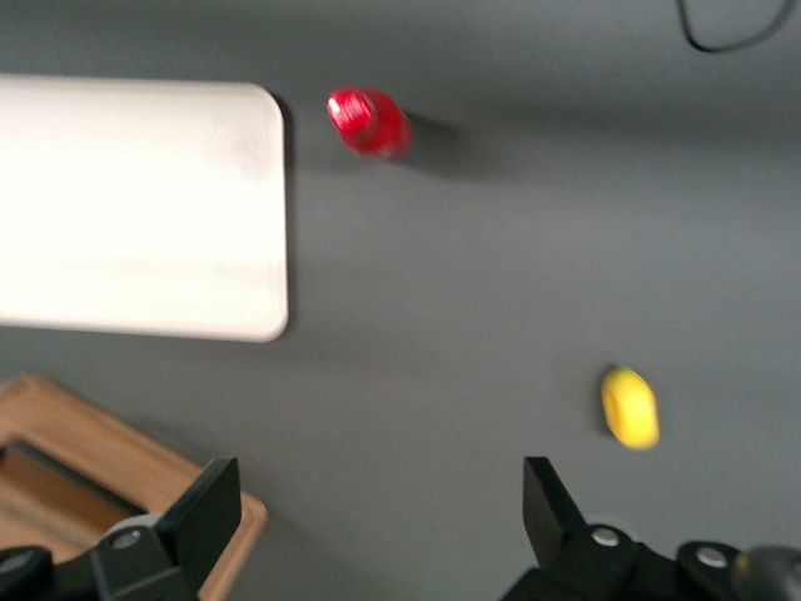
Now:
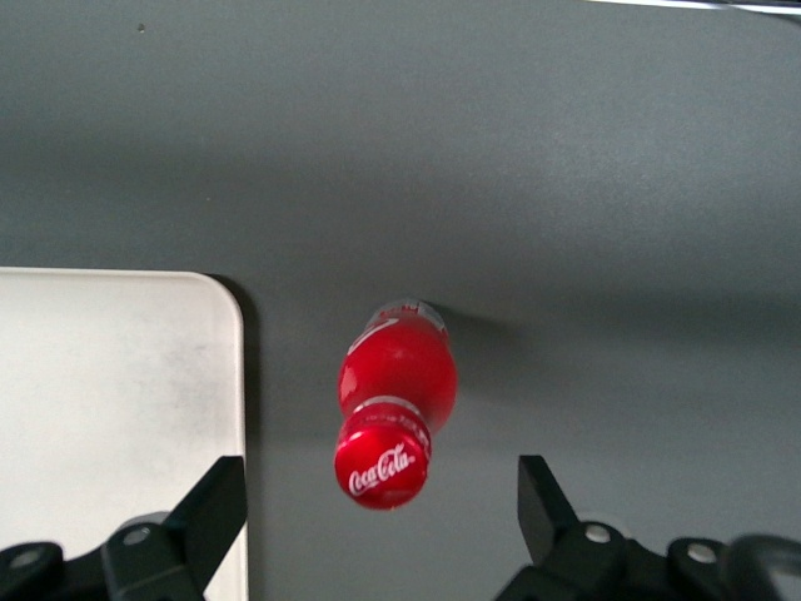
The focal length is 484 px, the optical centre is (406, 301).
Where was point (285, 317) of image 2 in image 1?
[310, 119]
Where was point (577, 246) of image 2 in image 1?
[497, 70]
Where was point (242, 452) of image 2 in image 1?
[283, 209]
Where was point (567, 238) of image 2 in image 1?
[491, 64]
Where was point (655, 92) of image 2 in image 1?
out of view
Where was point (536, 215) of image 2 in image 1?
[470, 49]
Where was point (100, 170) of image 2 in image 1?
[191, 20]
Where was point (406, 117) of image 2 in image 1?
out of view
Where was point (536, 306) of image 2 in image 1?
[470, 111]
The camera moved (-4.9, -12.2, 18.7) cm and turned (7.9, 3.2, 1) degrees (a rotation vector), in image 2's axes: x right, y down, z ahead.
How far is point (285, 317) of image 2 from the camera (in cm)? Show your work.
Same point in image 1: (310, 119)
Lens distortion: small
Corrected for the turn = (310, 119) rotated by (-7.9, -3.2, -1) degrees = (284, 192)
Shift in y = 192 - 317 = -125 px
Pixels from centre = 192 - 301 = -109 px
Depth = (focal length · move down - pixels from centre · move ahead) / shift = (484 · (-12.2) - (-109) · 18.7) / (-125) = (-5904.8 - (-2038.3)) / (-125) = -3866.5 / (-125) = 30.9 cm
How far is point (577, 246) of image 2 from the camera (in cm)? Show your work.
Same point in image 1: (497, 70)
Lens distortion: small
Corrected for the turn = (497, 70) rotated by (-7.9, -3.2, -1) degrees = (462, 148)
Shift in x = 462 - 577 = -115 px
Pixels from centre = 462 - 406 = 56 px
Depth = (focal length · move right - pixels from centre · move ahead) / shift = (484 · (-4.9) - 56 · 18.7) / (-115) = (-2371.6 - 1047.2) / (-115) = -3418.8 / (-115) = 29.7 cm
